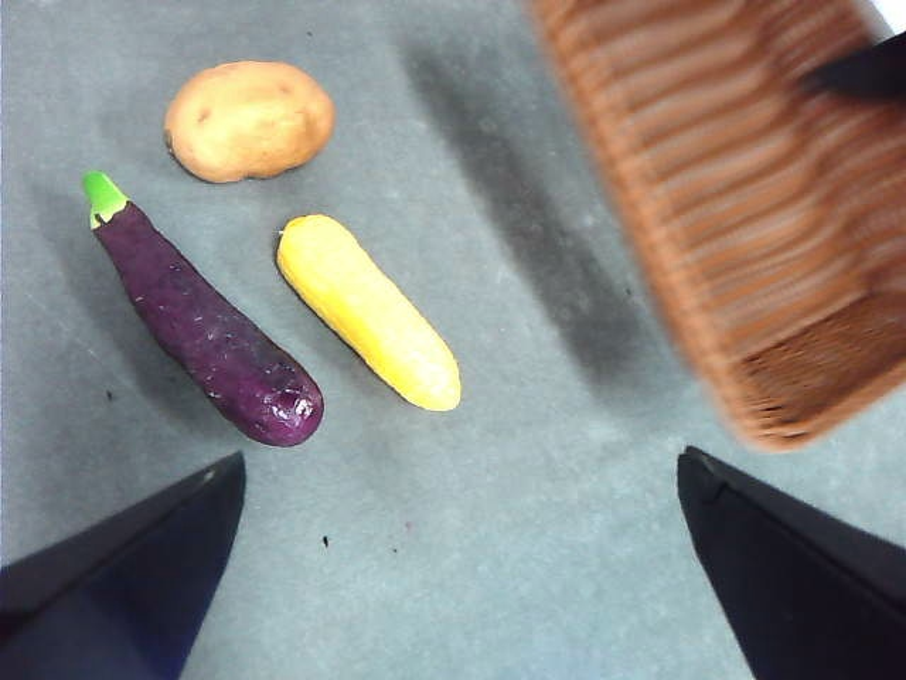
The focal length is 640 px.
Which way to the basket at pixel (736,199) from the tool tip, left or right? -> right
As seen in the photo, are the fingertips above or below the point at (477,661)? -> above
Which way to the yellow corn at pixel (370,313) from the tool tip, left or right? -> left
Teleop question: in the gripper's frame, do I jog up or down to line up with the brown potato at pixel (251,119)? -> up
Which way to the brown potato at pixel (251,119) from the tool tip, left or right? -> left
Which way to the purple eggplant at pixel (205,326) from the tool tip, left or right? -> left
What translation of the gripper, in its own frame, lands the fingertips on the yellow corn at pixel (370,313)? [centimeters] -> left: 4.9cm, down: 3.3cm and forward: 20.8cm
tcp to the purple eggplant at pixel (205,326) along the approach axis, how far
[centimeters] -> 17.4cm
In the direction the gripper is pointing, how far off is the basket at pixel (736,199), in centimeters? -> 27.5cm
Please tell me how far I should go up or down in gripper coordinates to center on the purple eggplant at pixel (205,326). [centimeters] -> down: 2.9cm
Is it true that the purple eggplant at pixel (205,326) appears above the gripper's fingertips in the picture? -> yes
